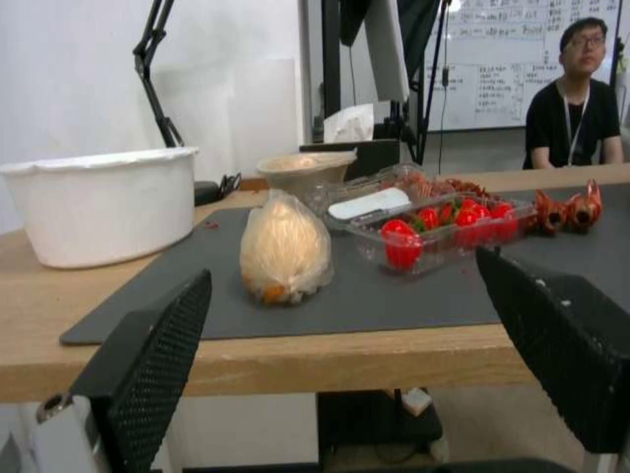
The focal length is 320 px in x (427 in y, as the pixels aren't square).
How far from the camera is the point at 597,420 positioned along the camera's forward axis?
0.223 feet

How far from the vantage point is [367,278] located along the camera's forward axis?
29.9 cm

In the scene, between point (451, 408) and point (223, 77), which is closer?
point (223, 77)

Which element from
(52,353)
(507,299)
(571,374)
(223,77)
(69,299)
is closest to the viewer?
(571,374)

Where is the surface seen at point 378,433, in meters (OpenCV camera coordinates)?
(0.228, 0.511, 1.120)

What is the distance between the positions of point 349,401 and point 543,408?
783 millimetres

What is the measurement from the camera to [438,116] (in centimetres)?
248.7

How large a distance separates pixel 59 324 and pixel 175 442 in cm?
94.6

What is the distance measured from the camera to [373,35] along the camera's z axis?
1.44 m

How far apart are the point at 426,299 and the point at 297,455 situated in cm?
95.8

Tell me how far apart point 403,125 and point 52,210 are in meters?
1.98

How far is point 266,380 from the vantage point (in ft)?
0.69

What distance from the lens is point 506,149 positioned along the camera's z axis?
8.868 ft

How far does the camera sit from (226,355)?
20.9 cm

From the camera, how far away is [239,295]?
284 millimetres

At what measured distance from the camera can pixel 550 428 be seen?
3.911 ft

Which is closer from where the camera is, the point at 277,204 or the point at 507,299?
the point at 507,299

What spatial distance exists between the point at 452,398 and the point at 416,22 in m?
1.19

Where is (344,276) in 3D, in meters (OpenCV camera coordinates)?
(0.030, 0.026, 0.305)

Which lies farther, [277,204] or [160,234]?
[160,234]

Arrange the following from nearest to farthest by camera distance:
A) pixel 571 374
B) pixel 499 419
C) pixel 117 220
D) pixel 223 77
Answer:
pixel 571 374 → pixel 117 220 → pixel 223 77 → pixel 499 419

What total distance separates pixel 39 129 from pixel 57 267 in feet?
2.22

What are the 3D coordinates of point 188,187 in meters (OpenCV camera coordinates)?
(-0.169, -0.053, 0.434)
